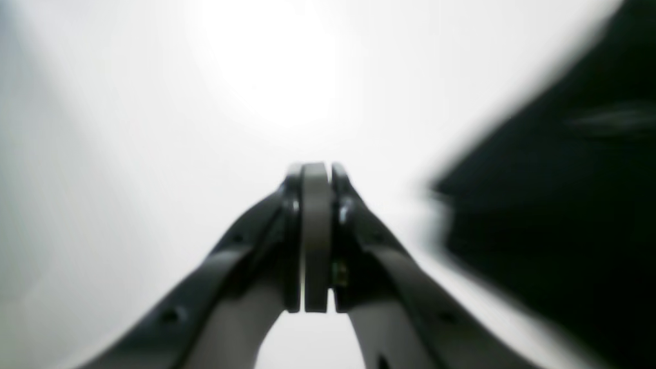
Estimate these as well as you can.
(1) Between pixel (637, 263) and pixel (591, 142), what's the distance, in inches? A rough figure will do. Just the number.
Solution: 3
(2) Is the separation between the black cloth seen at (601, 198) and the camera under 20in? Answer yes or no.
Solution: Yes.
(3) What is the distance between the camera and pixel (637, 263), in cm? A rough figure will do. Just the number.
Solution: 22
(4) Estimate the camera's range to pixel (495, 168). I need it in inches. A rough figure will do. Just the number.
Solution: 11
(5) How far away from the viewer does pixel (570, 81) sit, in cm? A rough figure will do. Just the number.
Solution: 27
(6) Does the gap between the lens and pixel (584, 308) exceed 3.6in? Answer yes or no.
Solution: Yes.
